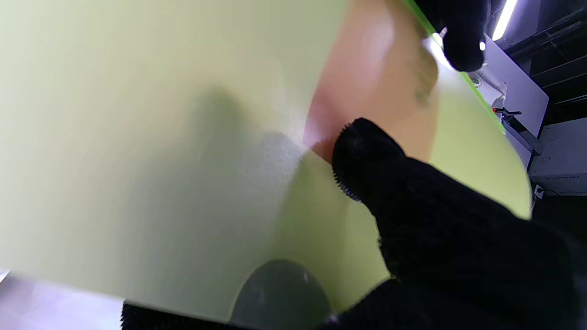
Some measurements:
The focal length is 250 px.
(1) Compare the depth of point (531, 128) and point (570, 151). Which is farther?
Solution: point (531, 128)
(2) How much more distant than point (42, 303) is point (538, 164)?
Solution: 1.4 meters
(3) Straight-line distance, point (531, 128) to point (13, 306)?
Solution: 2.8 meters
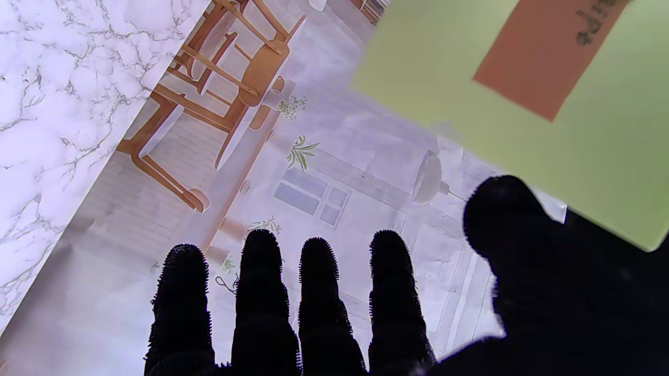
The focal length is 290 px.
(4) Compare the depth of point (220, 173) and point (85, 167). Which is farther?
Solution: point (220, 173)
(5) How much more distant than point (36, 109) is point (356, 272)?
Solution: 0.4 meters
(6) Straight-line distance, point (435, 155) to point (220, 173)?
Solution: 0.5 meters
